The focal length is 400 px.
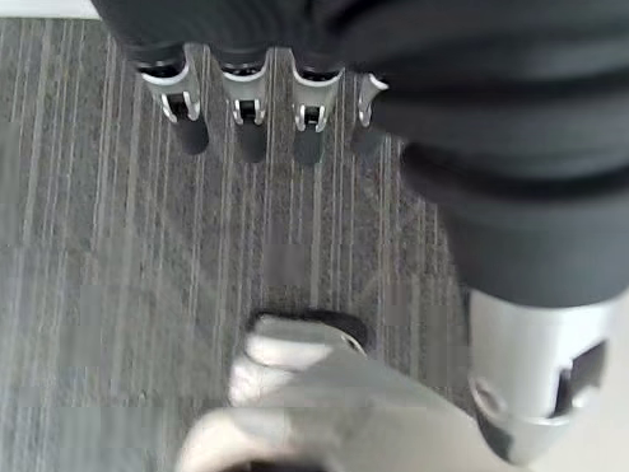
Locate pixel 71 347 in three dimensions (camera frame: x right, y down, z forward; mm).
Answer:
(-392, 181, 639)

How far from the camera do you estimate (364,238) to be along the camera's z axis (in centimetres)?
67.3

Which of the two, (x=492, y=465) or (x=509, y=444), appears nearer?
(x=509, y=444)

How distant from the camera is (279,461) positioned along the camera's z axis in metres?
0.129

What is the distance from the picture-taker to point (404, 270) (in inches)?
26.28

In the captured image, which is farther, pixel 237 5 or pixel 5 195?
pixel 5 195

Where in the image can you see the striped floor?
[23,237]

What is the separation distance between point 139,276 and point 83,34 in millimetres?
445

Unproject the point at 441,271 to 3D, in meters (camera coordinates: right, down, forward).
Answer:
(0.213, 0.060, 0.670)

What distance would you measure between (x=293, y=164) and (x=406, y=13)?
2.119ft

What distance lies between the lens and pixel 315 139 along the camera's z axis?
0.170m

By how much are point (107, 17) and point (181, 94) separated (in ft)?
0.181

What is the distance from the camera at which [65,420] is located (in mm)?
625

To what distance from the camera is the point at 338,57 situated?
2.73 inches

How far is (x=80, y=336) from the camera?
2.106 ft

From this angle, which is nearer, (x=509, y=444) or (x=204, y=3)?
(x=204, y=3)

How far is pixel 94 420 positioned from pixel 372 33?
0.745 m

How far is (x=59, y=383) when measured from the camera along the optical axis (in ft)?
2.074
